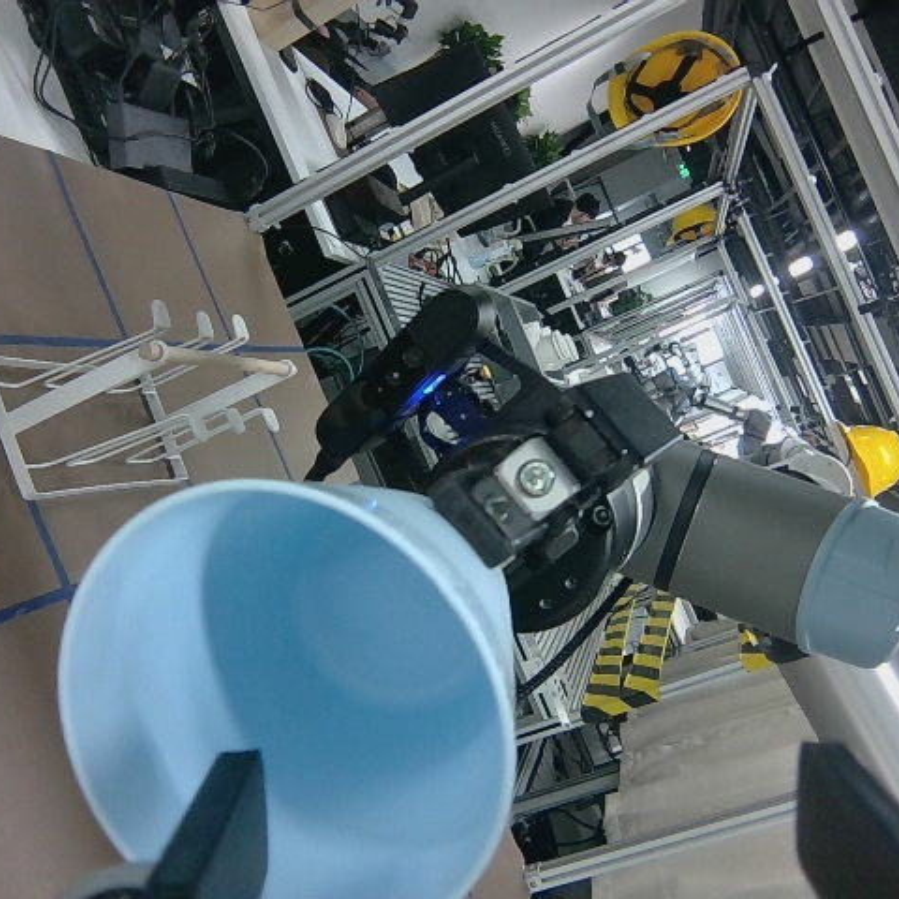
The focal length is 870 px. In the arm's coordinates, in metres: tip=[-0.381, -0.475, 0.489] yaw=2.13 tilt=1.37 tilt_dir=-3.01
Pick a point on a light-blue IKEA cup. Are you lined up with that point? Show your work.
Light-blue IKEA cup: pixel (323, 628)
Spot straight below the gripper: (484, 777)
Error right in the picture ≈ -0.003 m
Error up in the picture ≈ 0.056 m
Picture right, in the arm's axes = (cos(yaw), sin(yaw)) = (cos(2.13), sin(2.13)) = (-0.531, 0.848)
Picture up, in the arm's axes = (-sin(yaw), cos(yaw)) = (-0.848, -0.531)
Move = error right · picture right + error up · picture up = -0.003 · (-0.531, 0.848) + 0.056 · (-0.848, -0.531) = (-0.046, -0.032) m
New position = tip + move = (-0.381, -0.475) + (-0.046, -0.032) = (-0.427, -0.507) m
Distance to move = √((-0.046)² + (-0.032)²) = 0.056 m
Lined up (within 0.02 m)? 0.056 ≥ 0.02, so no
